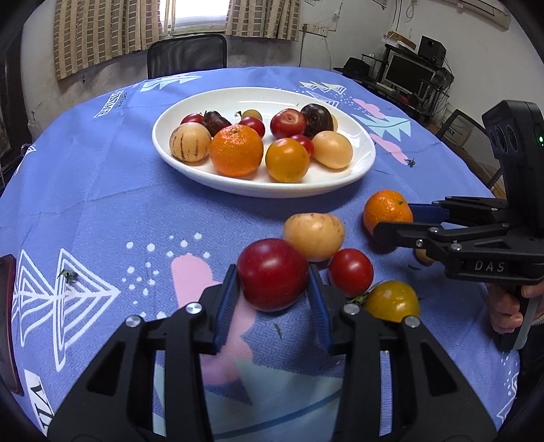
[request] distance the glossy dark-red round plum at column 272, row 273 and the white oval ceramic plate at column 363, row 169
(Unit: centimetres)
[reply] about 12.6 cm
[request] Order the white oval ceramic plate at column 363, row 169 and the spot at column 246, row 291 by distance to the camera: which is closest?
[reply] the spot at column 246, row 291
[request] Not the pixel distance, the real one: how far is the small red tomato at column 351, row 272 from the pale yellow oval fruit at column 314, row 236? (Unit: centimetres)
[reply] about 3.2 cm
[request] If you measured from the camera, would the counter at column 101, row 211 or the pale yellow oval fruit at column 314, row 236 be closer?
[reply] the pale yellow oval fruit
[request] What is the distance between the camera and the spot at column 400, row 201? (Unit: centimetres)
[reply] about 14.4 cm
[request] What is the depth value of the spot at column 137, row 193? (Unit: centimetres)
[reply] about 16.5 cm
